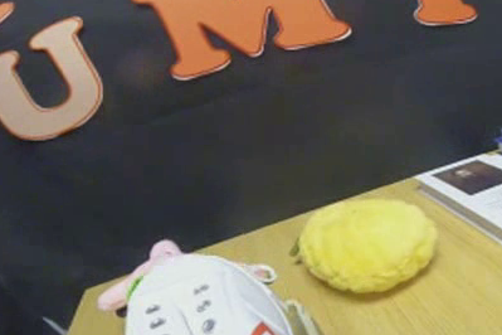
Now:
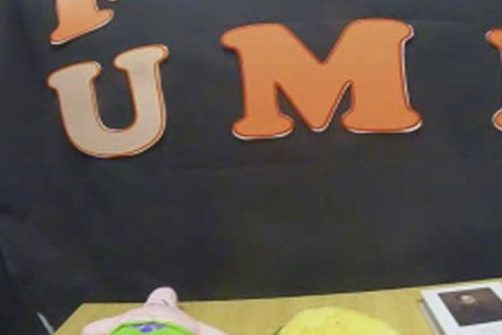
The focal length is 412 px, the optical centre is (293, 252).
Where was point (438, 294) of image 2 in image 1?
[433, 175]
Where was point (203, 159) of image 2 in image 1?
[150, 110]
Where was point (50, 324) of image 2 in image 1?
[61, 324]
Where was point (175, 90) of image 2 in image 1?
[101, 53]
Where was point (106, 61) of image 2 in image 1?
[21, 46]
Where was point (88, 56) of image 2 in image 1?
[1, 47]
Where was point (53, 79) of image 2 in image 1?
out of view
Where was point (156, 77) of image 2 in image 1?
[78, 46]
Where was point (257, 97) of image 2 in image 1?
[185, 39]
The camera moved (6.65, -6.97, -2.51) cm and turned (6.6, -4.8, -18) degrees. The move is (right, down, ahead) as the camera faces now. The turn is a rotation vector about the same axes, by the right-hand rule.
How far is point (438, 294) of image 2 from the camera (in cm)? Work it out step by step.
Same point in image 1: (433, 175)
Lens distortion: too large to triangulate
Depth by eye ≈ 69.7 cm
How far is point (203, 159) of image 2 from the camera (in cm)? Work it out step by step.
Same point in image 1: (150, 110)
Lens distortion: too large to triangulate
Depth by eye ≈ 76.2 cm
